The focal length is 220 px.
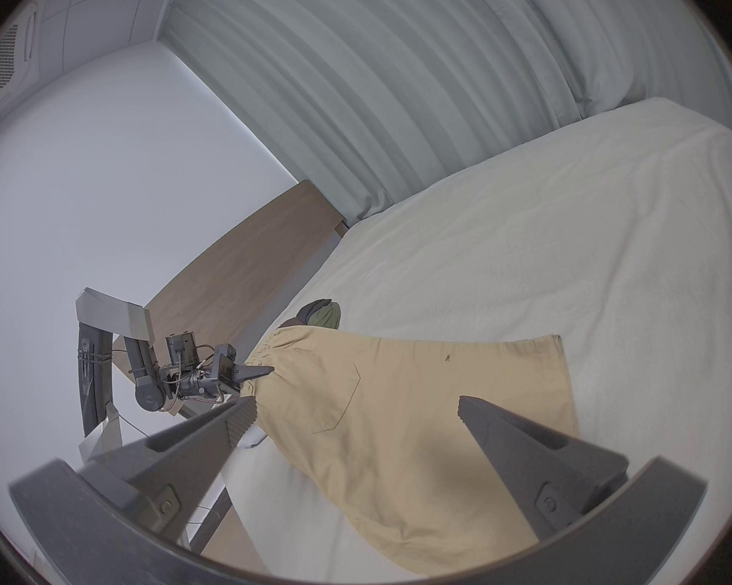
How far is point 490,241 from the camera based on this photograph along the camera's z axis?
1.403 feet

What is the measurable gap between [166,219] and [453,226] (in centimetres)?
126.2

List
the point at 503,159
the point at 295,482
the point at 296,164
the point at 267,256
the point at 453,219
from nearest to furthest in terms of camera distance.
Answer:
the point at 295,482 < the point at 453,219 < the point at 503,159 < the point at 267,256 < the point at 296,164

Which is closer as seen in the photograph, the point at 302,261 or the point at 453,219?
the point at 453,219

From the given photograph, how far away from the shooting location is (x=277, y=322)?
3.011 ft

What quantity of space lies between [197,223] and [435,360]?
1.226 m

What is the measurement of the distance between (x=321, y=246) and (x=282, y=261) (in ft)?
0.931

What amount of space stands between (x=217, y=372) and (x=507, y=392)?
15.84 inches

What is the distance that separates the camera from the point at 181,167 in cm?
86.0

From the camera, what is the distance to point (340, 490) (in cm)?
19.7

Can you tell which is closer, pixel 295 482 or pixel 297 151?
pixel 295 482

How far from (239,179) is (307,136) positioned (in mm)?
491

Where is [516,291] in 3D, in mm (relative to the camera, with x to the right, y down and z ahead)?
(232, -1, 299)

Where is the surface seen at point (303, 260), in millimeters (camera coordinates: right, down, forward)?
(-364, -187, 1230)

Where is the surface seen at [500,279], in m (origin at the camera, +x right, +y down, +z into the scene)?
(0.230, -0.021, 0.339)

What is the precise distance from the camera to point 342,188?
1306 mm

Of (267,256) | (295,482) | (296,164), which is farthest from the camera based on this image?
(296,164)

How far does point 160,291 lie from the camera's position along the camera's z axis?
707 millimetres

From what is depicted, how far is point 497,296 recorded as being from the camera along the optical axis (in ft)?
1.046

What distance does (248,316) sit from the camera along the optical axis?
0.953 metres

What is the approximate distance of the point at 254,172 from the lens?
3.860 feet

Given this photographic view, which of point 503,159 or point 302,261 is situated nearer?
point 503,159

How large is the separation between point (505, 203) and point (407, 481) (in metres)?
0.620
